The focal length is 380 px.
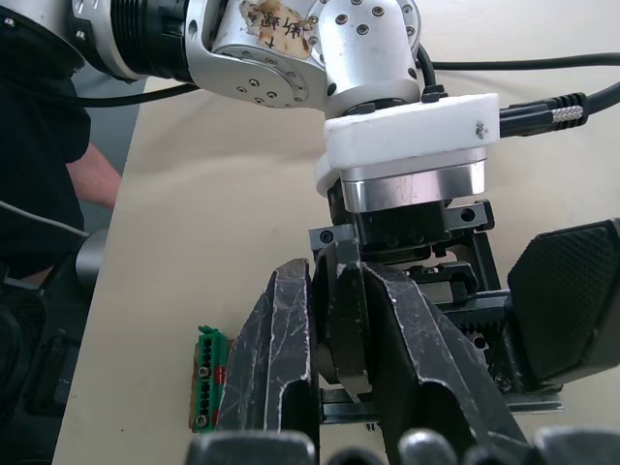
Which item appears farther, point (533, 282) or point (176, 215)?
point (176, 215)

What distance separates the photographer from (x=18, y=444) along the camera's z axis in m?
0.27

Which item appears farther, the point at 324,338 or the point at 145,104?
the point at 145,104

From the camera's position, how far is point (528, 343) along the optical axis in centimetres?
10.1

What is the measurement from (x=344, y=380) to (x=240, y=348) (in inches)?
1.12

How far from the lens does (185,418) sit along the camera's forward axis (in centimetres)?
18.3

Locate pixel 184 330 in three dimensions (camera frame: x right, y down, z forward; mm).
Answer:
(-67, 53, 202)

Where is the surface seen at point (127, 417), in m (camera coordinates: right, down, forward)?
(-0.091, 0.093, 0.188)

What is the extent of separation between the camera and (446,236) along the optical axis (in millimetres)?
133

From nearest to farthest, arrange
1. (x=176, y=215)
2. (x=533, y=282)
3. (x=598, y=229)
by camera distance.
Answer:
(x=598, y=229) < (x=533, y=282) < (x=176, y=215)

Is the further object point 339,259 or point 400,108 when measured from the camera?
point 400,108

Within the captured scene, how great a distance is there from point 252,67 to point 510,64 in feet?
0.55

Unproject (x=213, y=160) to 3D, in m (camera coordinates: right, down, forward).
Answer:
(-0.064, -0.047, 0.253)

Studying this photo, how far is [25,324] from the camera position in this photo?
0.996 feet

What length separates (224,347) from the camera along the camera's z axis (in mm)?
184

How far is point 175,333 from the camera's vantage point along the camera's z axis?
20.3 cm

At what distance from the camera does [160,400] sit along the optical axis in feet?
0.62

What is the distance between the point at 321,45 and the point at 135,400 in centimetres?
19.3

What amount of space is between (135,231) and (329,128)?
179mm

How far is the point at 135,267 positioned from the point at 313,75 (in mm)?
151

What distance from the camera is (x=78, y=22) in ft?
0.64

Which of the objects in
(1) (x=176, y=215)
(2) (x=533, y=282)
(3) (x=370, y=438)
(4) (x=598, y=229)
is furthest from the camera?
(1) (x=176, y=215)

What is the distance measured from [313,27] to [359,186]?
0.325ft
